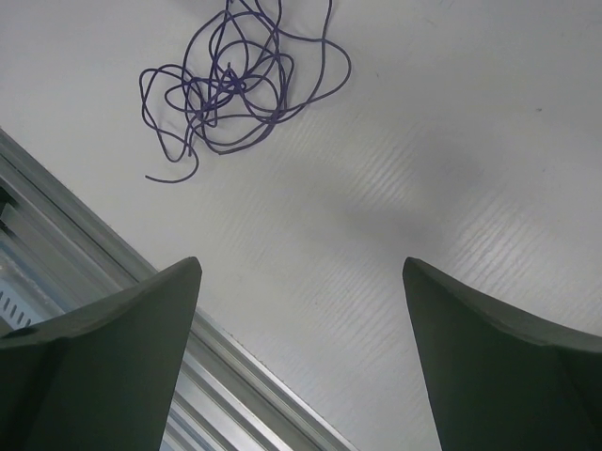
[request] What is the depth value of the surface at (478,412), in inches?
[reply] Its depth is about 3.5 inches.
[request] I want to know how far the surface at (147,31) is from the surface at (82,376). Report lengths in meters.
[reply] 0.299 meters or so.
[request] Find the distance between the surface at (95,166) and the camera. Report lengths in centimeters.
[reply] Depth: 32.1 centimeters.
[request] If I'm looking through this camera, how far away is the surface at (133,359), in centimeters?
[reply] 9.3 centimeters from the camera.
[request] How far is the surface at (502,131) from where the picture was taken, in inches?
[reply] It's about 8.8 inches away.
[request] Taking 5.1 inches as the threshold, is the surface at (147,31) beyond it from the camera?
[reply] Yes.
